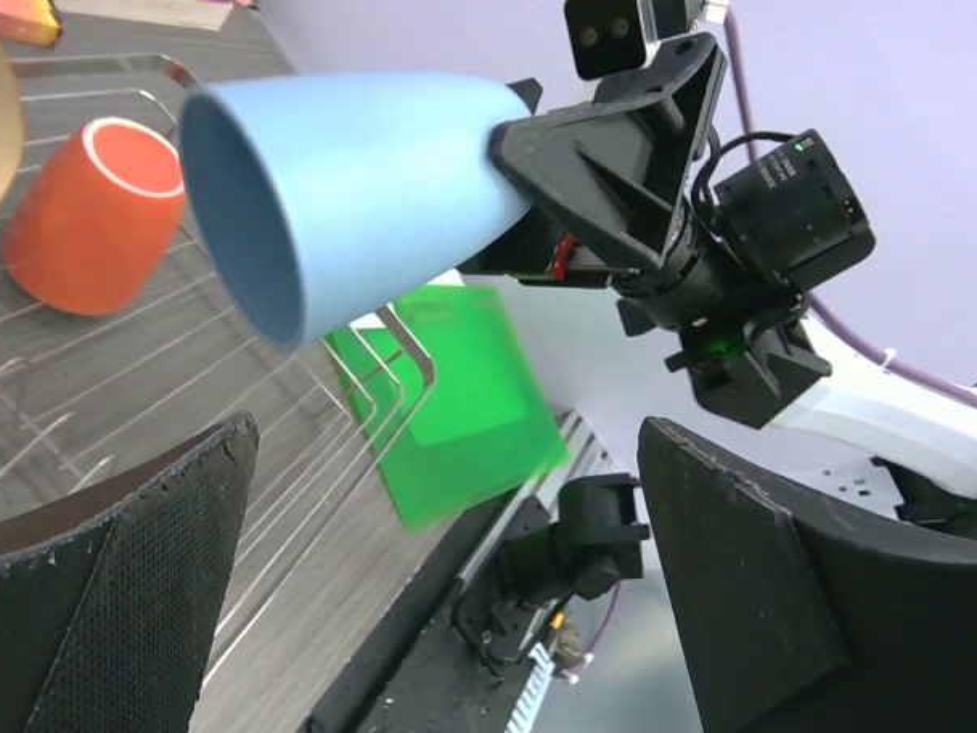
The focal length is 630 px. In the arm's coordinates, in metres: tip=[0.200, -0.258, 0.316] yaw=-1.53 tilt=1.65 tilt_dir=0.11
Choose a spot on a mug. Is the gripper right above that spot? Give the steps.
Mug: pixel (92, 227)
Going straight down, the gripper lands at: (39, 715)
Offset right in the image ~ -0.096 m, after correcting for the viewing angle (in raw pixels, the point is right of the landing spot)
Offset up in the image ~ 0.201 m
Image right, in the arm's axes = (cos(yaw), sin(yaw)) = (cos(-1.53), sin(-1.53)) = (0.041, -0.999)
Image up, in the arm's axes = (-sin(yaw), cos(yaw)) = (0.999, 0.041)
Move = offset right * image right + offset up * image up = -0.096 * (0.041, -0.999) + 0.201 * (0.999, 0.041) = (0.197, 0.104) m
Goal = tip + move = (0.200, -0.258) + (0.197, 0.104) = (0.397, -0.154) m
Length of the move = sqrt(0.197**2 + 0.104**2) = 0.223 m
Lined up (within 0.02 m)? 0.223 >= 0.02, so no
